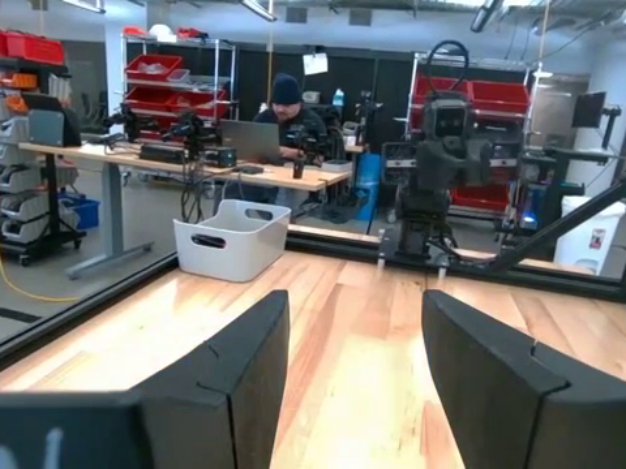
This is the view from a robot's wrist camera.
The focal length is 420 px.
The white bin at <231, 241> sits 0.61 m from the camera.
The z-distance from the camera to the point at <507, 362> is 0.07 m.
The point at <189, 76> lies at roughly 4.38 m from the camera.
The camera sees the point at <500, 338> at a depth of 0.08 m.
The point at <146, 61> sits 4.27 m from the camera.
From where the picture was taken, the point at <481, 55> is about 4.30 m away.
